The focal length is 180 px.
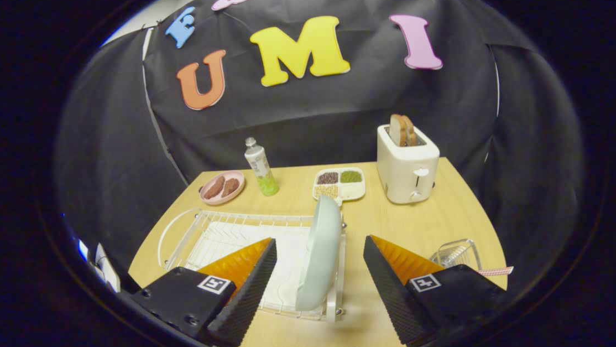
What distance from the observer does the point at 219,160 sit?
0.861 m

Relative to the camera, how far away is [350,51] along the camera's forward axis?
0.466 metres

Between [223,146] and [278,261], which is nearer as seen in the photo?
[278,261]

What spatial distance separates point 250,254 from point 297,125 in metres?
0.644

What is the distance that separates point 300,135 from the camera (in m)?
0.713

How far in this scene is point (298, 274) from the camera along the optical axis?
318 millimetres

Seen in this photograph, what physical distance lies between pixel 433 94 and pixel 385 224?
0.580m

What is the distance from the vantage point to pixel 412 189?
0.387m

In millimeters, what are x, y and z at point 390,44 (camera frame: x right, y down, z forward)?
(276, -523, 407)

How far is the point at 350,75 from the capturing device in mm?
528

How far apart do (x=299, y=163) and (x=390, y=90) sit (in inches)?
20.42

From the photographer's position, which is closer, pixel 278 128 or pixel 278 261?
pixel 278 261

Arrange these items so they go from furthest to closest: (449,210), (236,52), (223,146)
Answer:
(223,146)
(236,52)
(449,210)

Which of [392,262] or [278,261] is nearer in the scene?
[392,262]

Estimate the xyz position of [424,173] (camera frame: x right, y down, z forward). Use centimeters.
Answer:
(26.8, 0.2, 34.6)

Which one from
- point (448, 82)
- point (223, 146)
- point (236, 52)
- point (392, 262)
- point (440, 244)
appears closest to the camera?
point (392, 262)

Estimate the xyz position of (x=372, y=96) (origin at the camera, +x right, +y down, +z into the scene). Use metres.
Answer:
(0.229, -0.323, 0.559)

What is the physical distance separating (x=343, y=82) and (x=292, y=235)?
58.7cm

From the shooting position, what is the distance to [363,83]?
0.538m

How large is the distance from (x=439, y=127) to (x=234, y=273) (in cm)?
81.5

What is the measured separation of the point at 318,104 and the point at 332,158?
0.264 m

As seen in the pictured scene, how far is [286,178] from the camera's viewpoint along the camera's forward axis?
67.2 cm

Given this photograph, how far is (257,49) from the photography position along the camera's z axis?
50.0 cm
